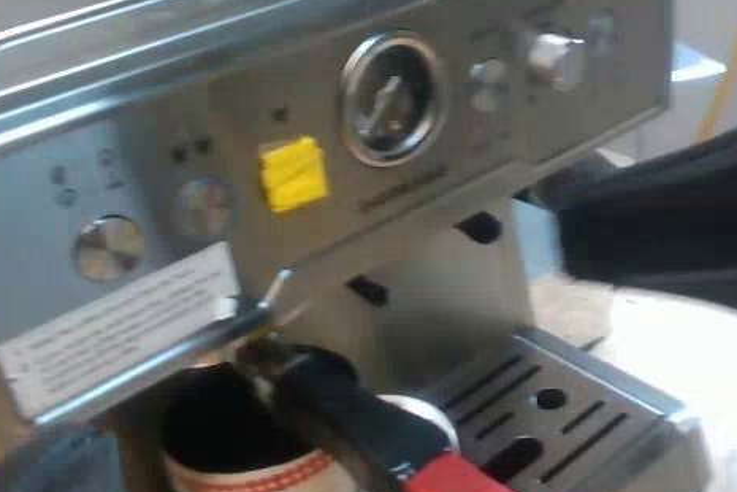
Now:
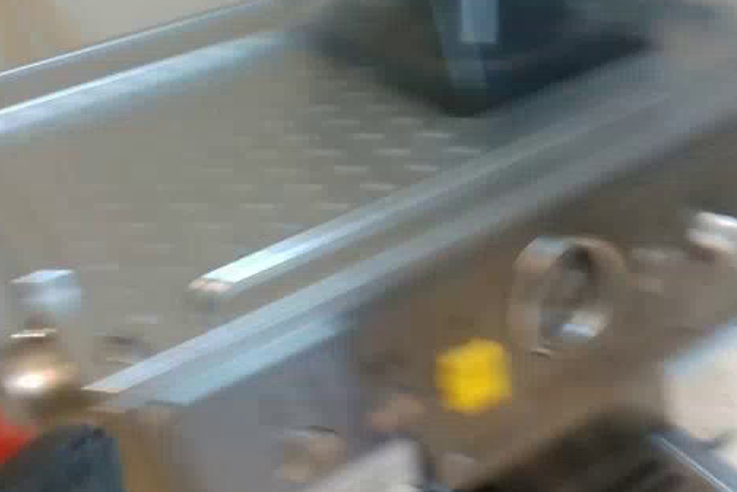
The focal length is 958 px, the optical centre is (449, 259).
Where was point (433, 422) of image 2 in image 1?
[254, 228]
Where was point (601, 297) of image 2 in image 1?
[429, 106]
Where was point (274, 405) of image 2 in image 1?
[62, 182]
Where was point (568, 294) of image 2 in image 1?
[395, 100]
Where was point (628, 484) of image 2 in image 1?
[490, 375]
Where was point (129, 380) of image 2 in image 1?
out of view
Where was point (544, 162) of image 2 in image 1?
out of view
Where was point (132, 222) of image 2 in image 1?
out of view
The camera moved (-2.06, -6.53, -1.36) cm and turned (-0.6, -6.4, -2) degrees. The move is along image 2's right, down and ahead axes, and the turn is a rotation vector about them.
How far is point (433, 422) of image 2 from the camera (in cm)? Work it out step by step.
Same point in image 1: (254, 228)
Lens distortion: small
Without the rotation = (254, 228) rotated by (0.6, 6.4, 2) degrees = (365, 214)
Parallax in y = 214 − 422 = -208 px
Pixels from centre = 214 − 259 = -45 px
Depth = (focal length × move down − pixels from centre × move ahead) / parallax = (958 × (-6.53) − (-45) × (-1.36)) / (-208) = (-6255.74 − 61.2) / (-208) = -6316.94 / (-208) = 30.4 cm
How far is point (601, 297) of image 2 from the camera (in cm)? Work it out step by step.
Same point in image 1: (429, 106)
Lens distortion: small
Without the rotation = (429, 106) rotated by (0.6, 6.4, 2) degrees = (542, 96)
Parallax in y = 96 − 297 = -201 px
Pixels from centre = 96 − 259 = -163 px
Depth = (focal length × move down − pixels from centre × move ahead) / parallax = (958 × (-6.53) − (-163) × (-1.36)) / (-201) = (-6255.74 − 221.68) / (-201) = -6477.42 / (-201) = 32.2 cm
